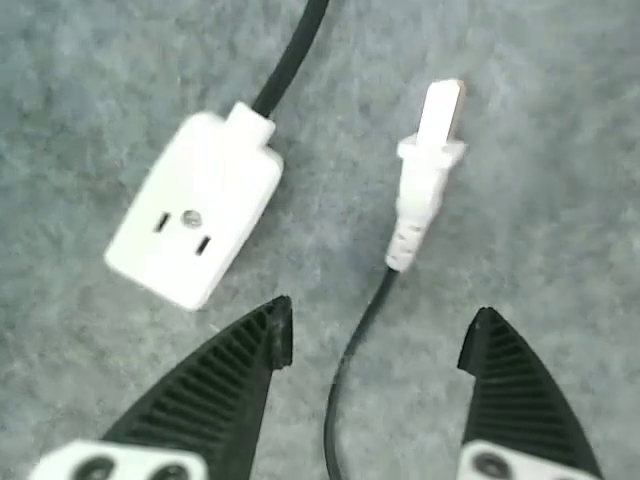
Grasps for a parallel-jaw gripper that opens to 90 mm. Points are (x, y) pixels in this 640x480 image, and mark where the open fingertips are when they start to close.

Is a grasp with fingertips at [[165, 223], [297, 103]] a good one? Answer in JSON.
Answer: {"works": false, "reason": "too_narrow"}

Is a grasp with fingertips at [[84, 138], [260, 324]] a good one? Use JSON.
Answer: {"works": true}

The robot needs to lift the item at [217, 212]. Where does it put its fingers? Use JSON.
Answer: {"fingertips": [[145, 113], [306, 215]]}

